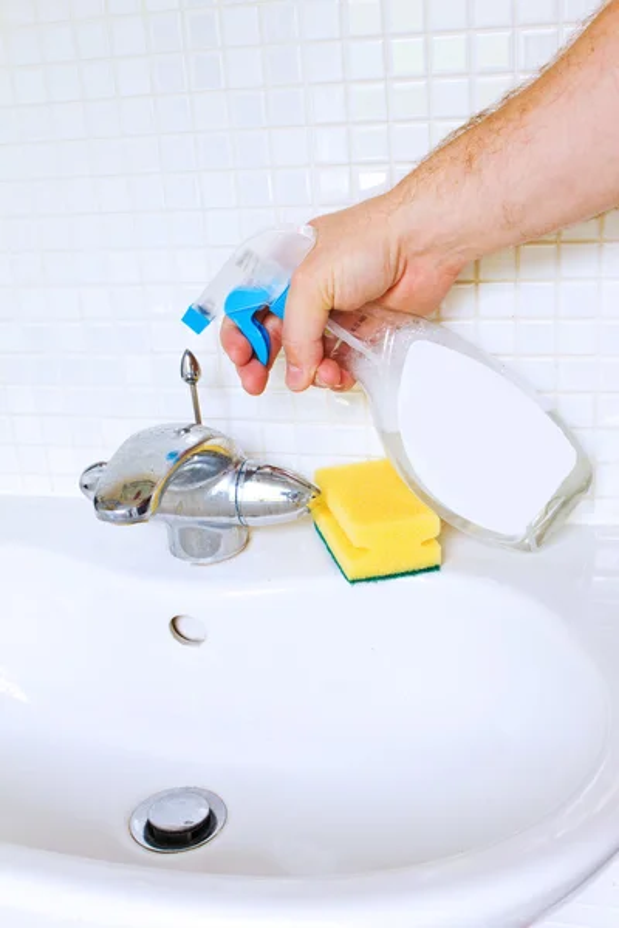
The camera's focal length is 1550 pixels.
[request] I'm wondering how far the chrome drain cover located at (x=178, y=820) is from the chrome faucet located at (x=194, y=484).
[reply] 8.5 inches
[request] Width of the sponge and scourer please.
[reply] 2.7 inches
[request] Estimate how far from the lens the chrome drain cover is.
[reply] 38.5 inches
[request] Please tell me how long the sponge and scourer is.
[reply] 4.0 inches
[request] What is the maximum extent of the chrome drain cover?
[reply] 2.4 inches
[request] How far from the camera would you say the sponge and scourer is?
[reply] 39.3 inches
